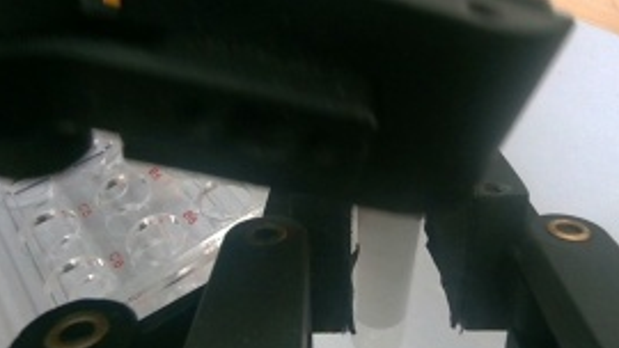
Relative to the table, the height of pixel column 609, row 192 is 0.000 metres.
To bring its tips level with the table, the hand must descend 0.108 metres.
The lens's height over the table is 0.194 metres.
